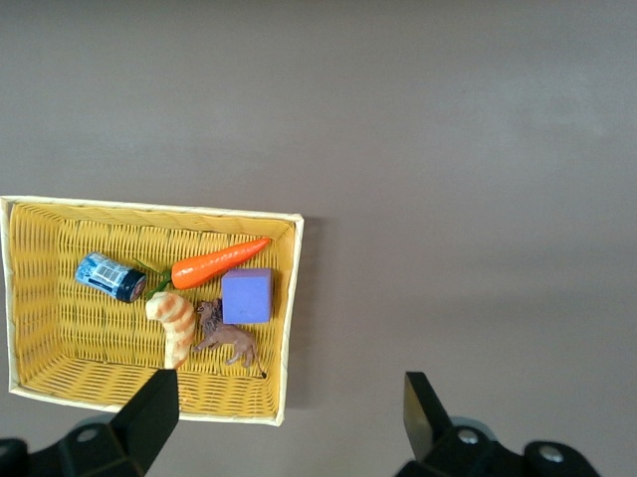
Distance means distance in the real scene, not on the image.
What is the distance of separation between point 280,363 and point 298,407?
12.3cm

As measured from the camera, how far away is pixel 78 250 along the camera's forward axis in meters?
0.56

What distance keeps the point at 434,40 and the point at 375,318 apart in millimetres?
390

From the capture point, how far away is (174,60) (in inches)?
20.33

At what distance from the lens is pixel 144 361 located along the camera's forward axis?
58.3 centimetres

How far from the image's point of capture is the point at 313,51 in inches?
20.07

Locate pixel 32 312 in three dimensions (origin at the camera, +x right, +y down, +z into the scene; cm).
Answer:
(-40.8, 10.3, 53.9)

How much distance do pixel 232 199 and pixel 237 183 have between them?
2.4 cm

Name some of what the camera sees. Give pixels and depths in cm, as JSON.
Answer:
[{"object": "yellow basket", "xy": [60, 297], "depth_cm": 57.0}]

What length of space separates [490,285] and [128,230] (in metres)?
0.53

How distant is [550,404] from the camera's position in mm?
577

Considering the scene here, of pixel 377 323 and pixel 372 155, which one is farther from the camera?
pixel 377 323

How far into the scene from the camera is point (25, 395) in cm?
52.6

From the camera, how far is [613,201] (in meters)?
0.53

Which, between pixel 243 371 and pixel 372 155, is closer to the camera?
pixel 372 155

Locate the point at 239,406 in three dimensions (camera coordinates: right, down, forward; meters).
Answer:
(-0.112, 0.230, 0.527)

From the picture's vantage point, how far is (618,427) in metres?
0.58
